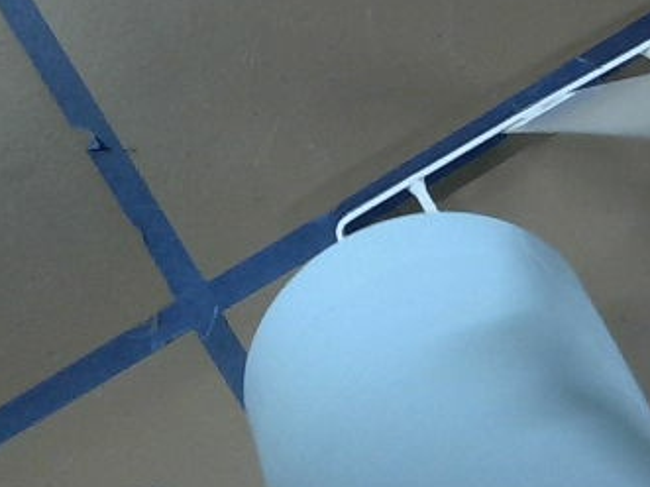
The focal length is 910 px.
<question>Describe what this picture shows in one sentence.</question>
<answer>A large, smooth, pale blue rounded object and a thin white frame sit over a brown surface marked with crossing strips of blue tape.</answer>
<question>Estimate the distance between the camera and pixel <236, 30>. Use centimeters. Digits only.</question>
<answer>26.6</answer>
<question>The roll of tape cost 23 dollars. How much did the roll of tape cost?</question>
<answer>The roll of tape cost 23 dollars.</answer>
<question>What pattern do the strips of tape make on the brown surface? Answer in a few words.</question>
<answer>A cross shape</answer>
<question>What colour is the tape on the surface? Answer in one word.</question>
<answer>Blue</answer>
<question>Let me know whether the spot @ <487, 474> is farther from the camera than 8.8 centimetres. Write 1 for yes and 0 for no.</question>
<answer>1</answer>
